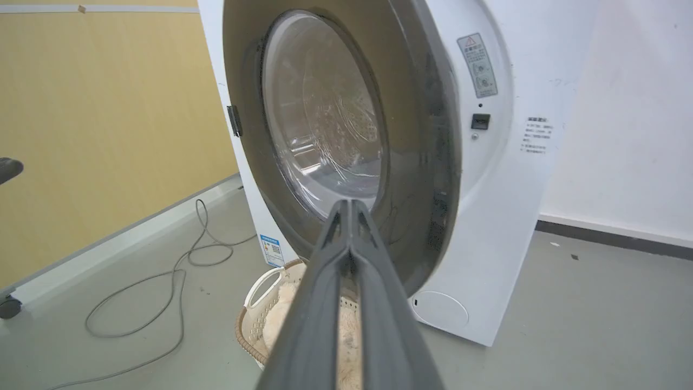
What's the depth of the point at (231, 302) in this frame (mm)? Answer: 721
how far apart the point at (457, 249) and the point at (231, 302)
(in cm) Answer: 60.5
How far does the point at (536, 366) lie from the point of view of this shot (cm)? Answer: 52.4
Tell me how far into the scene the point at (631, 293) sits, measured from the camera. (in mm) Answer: 646
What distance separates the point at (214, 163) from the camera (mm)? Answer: 1178
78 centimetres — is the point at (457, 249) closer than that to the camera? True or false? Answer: True
